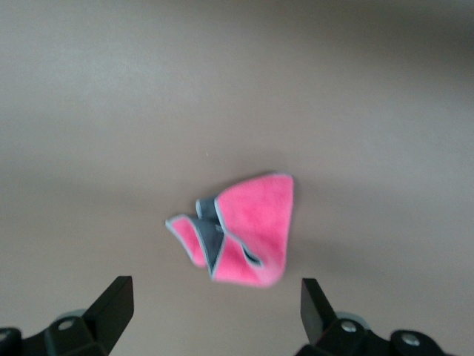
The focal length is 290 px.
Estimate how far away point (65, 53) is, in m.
0.358
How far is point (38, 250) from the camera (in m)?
0.401
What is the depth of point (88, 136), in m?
0.375
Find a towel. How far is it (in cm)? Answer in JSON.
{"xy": [235, 237], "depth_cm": 35.8}
